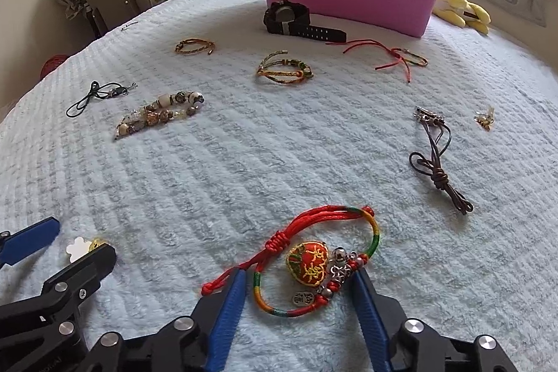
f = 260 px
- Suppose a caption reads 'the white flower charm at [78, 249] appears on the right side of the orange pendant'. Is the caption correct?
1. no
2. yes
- 1
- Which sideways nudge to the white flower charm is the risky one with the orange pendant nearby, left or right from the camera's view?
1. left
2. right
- 2
